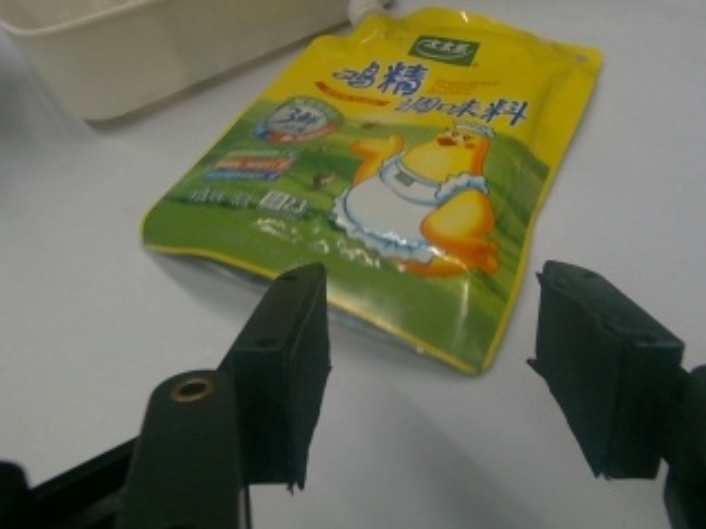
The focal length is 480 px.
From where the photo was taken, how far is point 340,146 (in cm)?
19.3

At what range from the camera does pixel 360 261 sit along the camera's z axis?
0.156 meters

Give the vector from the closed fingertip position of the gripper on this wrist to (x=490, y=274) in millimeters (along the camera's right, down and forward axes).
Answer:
(28, -3, 46)

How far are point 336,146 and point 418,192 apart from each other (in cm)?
4.3

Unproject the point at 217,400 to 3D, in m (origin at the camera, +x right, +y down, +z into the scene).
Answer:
(-0.018, 0.018, 0.065)

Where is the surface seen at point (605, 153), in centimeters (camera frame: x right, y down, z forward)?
(11.2, -4.9, 20.2)

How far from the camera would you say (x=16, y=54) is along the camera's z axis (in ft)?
1.084

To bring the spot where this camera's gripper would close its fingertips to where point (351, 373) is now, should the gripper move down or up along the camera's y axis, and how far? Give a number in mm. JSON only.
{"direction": "down", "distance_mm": 29}

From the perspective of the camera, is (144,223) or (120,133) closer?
(144,223)

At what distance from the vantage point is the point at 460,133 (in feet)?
0.624

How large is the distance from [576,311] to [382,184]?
0.106 m

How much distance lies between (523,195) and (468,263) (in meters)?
0.046

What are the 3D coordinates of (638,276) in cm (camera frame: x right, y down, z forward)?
(10.1, 0.4, 16.1)

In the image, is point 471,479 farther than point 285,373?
Yes

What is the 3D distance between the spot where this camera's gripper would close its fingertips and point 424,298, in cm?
4.0

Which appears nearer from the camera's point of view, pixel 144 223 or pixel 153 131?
pixel 144 223

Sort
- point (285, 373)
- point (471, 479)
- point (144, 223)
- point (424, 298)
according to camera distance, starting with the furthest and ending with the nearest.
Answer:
1. point (144, 223)
2. point (424, 298)
3. point (471, 479)
4. point (285, 373)

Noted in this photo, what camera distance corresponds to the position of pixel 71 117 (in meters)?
0.274

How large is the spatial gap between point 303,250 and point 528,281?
79 millimetres

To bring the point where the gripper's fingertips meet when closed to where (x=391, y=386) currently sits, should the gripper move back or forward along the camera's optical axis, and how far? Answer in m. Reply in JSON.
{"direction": "forward", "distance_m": 0.039}

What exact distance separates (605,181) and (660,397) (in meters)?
0.150

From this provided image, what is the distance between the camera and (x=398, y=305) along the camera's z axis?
5.89 inches

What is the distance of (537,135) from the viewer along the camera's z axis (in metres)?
0.197

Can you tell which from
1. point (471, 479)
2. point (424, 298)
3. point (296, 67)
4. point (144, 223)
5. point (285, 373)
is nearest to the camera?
point (285, 373)

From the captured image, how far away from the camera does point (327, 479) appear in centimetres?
13.6

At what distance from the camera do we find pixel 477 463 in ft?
0.432

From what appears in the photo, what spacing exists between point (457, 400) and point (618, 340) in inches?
3.27
